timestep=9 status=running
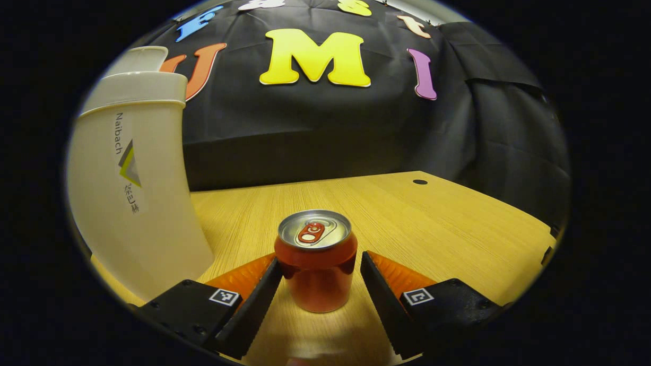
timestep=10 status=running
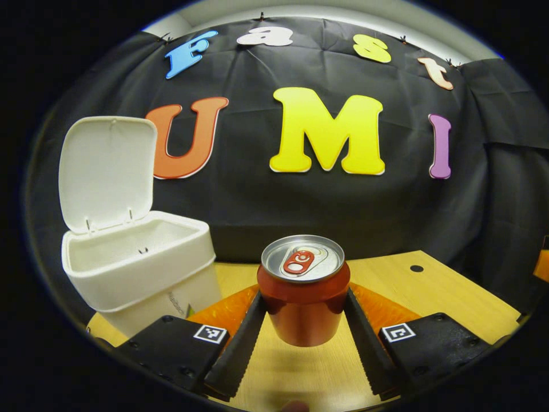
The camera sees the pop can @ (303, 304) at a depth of 3.6in.
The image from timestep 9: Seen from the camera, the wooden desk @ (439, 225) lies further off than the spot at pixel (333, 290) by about 6.0in.
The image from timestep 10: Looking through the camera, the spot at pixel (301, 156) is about 18.3in away.
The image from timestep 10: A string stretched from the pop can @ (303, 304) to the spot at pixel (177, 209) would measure 20.5in.
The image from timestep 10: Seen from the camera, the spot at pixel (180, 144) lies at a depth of 18.5in.
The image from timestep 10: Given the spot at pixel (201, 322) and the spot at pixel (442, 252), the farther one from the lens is the spot at pixel (442, 252).
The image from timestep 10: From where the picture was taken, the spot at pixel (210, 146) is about 18.6in away.
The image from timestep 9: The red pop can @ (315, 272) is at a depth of 3.9in.
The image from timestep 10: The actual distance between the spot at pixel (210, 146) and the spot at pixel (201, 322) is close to 19.3in.
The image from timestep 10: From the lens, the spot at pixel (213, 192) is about 19.5in away.
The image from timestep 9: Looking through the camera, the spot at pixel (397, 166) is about 23.7in away.
